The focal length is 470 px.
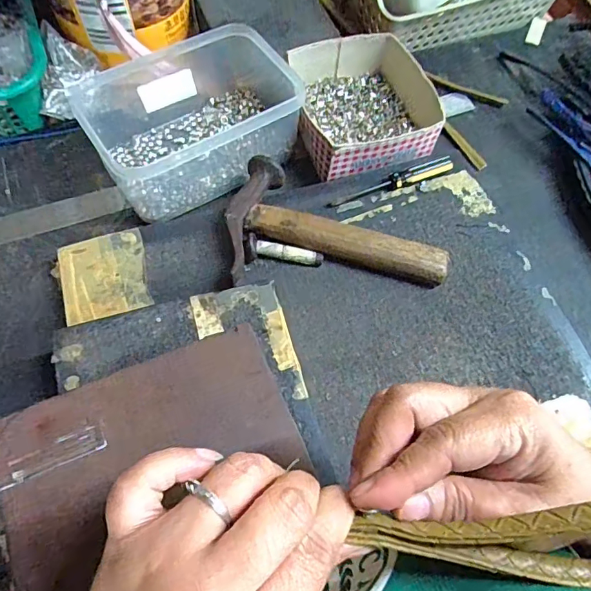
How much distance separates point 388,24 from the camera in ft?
1.788

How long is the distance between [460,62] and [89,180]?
1.539 ft

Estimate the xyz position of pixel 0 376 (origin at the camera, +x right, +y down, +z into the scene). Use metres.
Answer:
(-0.241, 0.066, 0.385)

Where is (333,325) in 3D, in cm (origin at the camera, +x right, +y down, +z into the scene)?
(3.3, 2.6, 40.2)

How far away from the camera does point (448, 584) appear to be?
0.196 m

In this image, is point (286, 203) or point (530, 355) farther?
point (286, 203)

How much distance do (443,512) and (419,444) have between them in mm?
28

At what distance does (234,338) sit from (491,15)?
1.796ft

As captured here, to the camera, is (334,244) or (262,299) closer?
(262,299)

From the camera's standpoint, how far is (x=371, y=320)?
15.97 inches

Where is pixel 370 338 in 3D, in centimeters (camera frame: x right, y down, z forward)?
(6.4, 3.6, 39.9)

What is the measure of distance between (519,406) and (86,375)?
27.6 cm

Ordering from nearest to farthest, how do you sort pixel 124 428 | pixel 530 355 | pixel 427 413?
pixel 427 413, pixel 124 428, pixel 530 355

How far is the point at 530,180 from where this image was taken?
1.687 feet

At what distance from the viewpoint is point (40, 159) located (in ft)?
1.586

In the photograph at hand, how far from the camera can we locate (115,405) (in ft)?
1.007

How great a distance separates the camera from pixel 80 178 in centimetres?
47.8

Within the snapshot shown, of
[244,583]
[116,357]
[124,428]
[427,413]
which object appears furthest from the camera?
[116,357]

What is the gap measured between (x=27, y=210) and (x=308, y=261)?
279mm

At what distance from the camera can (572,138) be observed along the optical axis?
0.503m

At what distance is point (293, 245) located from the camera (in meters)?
0.417

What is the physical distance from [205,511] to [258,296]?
0.220 m

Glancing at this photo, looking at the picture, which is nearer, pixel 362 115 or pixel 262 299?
pixel 262 299
